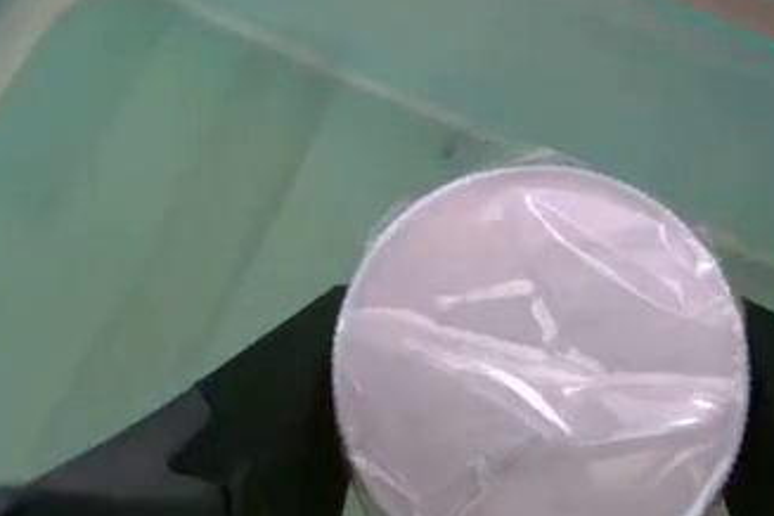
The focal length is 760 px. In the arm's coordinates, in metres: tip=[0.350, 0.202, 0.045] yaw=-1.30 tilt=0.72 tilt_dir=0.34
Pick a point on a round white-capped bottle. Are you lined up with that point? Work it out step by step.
Round white-capped bottle: at (540, 379)
Spot straight below the gripper: (536, 320)
Gap right in the image ≈ 0.000 m
Gap up in the image ≈ -0.012 m
Image right, in the arm's axes = (cos(yaw), sin(yaw)) = (cos(-1.30), sin(-1.30)) = (0.267, -0.964)
Image up, in the arm's axes = (-sin(yaw), cos(yaw)) = (0.964, 0.267)
Move = gap right × image right + gap up × image up = 0.000 × (0.267, -0.964) + (-0.012) × (0.964, 0.267) = (-0.012, -0.003) m
Goal = tip + move = (0.350, 0.202) + (-0.012, -0.003) = (0.338, 0.199) m
Distance to move = √((-0.012)² + (-0.003)²) = 0.012 m
Lined up (within 0.02 m)? 0.012 < 0.02, so yes
